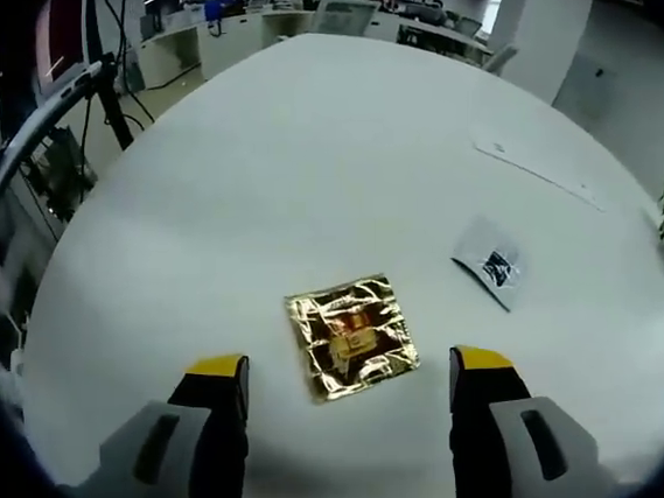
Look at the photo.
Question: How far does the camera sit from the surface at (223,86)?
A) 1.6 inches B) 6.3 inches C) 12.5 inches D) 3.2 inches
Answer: C

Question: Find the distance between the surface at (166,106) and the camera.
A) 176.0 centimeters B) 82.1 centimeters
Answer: A

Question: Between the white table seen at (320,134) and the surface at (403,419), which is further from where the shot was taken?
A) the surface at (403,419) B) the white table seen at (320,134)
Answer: B

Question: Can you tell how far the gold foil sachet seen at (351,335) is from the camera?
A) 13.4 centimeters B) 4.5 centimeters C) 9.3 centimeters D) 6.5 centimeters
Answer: A

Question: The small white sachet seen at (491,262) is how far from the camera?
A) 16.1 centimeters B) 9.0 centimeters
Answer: A

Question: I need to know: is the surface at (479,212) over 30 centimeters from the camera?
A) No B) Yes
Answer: A

